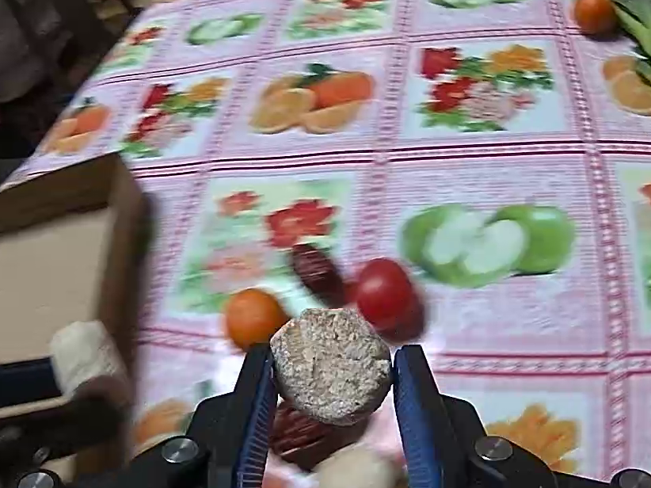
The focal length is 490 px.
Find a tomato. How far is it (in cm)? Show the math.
Pixel: (387, 300)
Endpoints: (362, 267), (405, 320)
Apparent span = √((405 - 362)² + (320 - 267)²) = 68 px
True span ≈ 3.0 cm
Depth = focal length · true span / apparent span = 490 · 3.0 / 68 = 21.6 cm
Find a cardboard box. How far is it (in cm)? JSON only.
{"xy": [43, 253], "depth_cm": 32.0}
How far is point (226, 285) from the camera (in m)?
0.264
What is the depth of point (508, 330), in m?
0.202
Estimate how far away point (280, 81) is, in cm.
36.1
